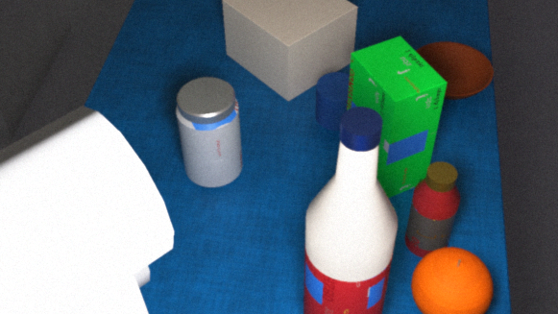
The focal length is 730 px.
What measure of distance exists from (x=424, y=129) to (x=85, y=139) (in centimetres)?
51.9

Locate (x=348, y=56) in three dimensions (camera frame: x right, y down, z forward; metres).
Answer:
(0.096, -0.140, 1.011)

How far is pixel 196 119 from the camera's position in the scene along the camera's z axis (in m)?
0.788

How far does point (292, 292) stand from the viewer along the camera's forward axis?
2.542ft

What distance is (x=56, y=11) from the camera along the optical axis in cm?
216.7

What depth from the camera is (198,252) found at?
31.92 inches

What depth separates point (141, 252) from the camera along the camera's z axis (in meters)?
0.350

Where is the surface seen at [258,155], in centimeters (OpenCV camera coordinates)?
(-2.5, -0.2, 90.9)

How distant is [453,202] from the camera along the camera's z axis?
0.743 metres

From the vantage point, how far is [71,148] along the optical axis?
337mm

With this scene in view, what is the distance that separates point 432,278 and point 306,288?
0.131 meters

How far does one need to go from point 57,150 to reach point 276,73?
2.106 ft

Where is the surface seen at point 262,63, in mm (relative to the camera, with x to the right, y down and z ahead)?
(-22, -126, 976)

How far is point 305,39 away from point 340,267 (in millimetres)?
406

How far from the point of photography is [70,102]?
2.073 m

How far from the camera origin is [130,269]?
0.356 metres

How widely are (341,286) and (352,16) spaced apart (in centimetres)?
46.0
